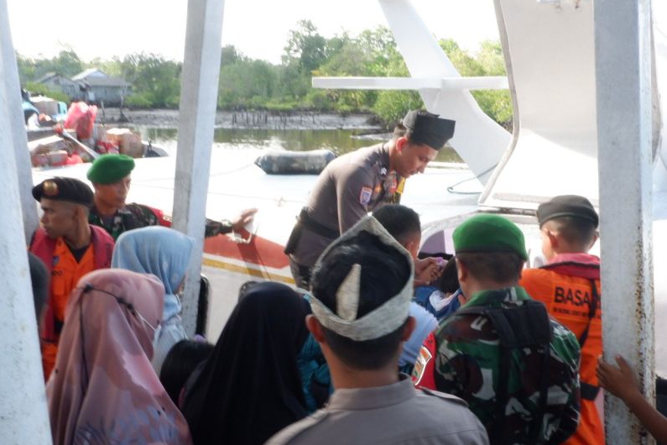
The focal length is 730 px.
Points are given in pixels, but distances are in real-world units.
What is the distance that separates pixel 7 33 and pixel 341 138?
20.0m

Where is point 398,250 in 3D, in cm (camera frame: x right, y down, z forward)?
(14, 6, 153)

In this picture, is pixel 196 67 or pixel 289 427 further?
pixel 196 67

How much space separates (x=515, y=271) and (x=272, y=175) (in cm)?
488

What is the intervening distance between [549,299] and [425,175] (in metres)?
4.64

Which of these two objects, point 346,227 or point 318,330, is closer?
point 318,330

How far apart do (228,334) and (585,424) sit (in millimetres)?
1378

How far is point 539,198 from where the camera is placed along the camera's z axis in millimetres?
4716

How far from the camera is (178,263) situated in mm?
2721

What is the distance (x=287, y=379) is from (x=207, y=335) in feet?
9.61

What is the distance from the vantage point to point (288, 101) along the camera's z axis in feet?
146

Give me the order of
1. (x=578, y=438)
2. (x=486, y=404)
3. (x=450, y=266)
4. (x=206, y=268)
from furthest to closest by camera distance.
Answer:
(x=206, y=268) > (x=450, y=266) > (x=578, y=438) > (x=486, y=404)

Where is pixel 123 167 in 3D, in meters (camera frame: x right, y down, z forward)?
(-1.23, -0.32, 4.32)

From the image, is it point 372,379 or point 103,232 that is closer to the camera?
point 372,379

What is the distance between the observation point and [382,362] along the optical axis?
4.61 feet

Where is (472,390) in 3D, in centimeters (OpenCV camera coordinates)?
(40, 48, 209)

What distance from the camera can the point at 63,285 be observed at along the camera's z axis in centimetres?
339

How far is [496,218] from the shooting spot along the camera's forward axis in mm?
2282

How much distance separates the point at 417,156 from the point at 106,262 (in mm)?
1780

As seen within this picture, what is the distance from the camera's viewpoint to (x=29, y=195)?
12.2ft

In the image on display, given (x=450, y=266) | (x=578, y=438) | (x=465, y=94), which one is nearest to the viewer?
(x=578, y=438)

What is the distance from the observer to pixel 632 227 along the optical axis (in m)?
2.21

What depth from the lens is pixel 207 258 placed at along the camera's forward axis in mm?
5023
